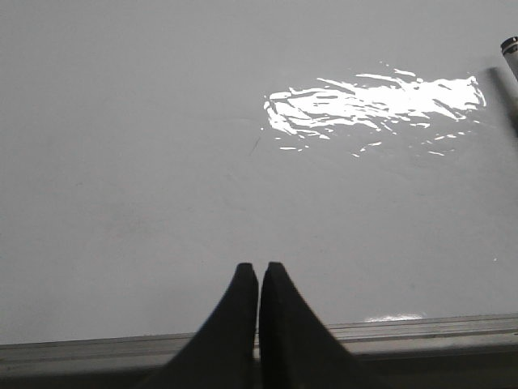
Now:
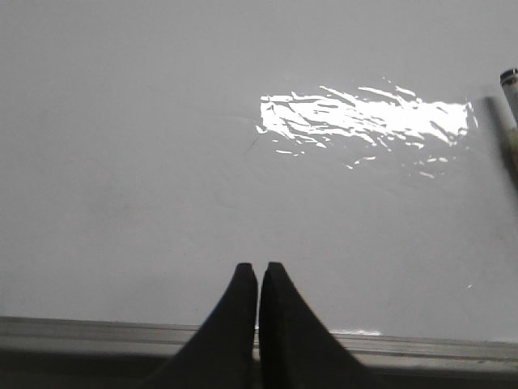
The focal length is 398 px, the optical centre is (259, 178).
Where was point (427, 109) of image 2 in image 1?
[429, 87]
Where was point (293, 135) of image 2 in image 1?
[295, 131]
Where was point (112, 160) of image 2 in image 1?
[121, 177]
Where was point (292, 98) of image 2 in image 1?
[290, 94]
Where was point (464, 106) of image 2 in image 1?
[467, 80]
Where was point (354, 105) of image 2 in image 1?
[353, 93]
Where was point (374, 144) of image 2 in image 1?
[378, 129]
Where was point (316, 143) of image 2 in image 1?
[319, 135]
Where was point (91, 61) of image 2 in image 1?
[90, 84]
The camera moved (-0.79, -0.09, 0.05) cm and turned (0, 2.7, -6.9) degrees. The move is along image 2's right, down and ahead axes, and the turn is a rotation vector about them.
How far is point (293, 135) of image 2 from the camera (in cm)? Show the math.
In image 1: (295, 131)
Lens distortion: small
Corrected for the turn = (295, 131) rotated by (0, -2.7, 6.9) degrees = (282, 135)
Disparity in x = 282 - 293 = -11 px
Pixels from centre = 282 - 259 = 23 px
Depth = (focal length * move right - pixels from centre * move ahead) / disparity = (398 * (-0.79) - 23 * 0.05) / (-11) = (-314.42 - 1.15) / (-11) = -315.57 / (-11) = 28.7 cm
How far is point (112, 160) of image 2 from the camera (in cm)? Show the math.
In image 1: (121, 177)
Lens distortion: small
Corrected for the turn = (121, 177) rotated by (0, -2.7, 6.9) degrees = (101, 159)
Disparity in x = 101 - 112 = -11 px
Pixels from centre = 101 - 259 = -158 px
Depth = (focal length * move right - pixels from centre * move ahead) / disparity = (398 * (-0.79) - (-158) * 0.05) / (-11) = (-314.42 - (-7.9)) / (-11) = -306.52 / (-11) = 27.9 cm
